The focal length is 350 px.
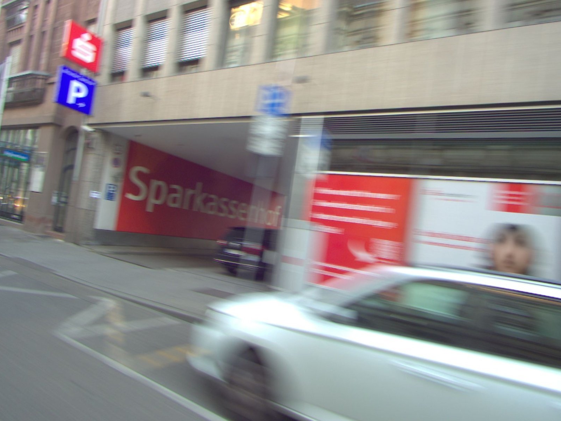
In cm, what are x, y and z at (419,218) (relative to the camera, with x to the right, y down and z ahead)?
(266, 15, 674)

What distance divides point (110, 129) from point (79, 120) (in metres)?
1.89

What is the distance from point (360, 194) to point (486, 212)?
227 cm

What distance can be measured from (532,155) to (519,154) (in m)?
0.24

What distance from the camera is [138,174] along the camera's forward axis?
45.2 ft

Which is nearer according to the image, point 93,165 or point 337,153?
point 337,153

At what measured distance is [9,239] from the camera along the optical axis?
36.2 ft

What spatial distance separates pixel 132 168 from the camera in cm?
1346

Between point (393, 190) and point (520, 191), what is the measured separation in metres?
2.06

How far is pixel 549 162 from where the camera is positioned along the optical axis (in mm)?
7349

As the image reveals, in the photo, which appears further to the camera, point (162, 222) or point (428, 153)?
point (162, 222)

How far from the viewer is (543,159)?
7215mm

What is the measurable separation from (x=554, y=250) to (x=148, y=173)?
43.2ft

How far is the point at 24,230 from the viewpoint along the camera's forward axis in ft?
43.4

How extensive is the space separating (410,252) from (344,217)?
1496 millimetres

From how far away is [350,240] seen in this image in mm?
7318

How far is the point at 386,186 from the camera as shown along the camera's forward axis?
7.08 metres

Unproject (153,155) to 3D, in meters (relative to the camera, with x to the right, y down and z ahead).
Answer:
(-5.30, -2.20, 14.29)

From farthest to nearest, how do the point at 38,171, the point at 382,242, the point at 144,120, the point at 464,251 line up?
the point at 38,171, the point at 144,120, the point at 382,242, the point at 464,251

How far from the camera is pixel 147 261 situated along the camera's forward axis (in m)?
11.3

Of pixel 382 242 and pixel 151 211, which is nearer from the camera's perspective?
pixel 382 242

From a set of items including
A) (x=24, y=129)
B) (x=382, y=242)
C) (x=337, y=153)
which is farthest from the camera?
(x=24, y=129)

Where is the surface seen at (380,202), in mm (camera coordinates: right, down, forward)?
(2024, -160, 7129)
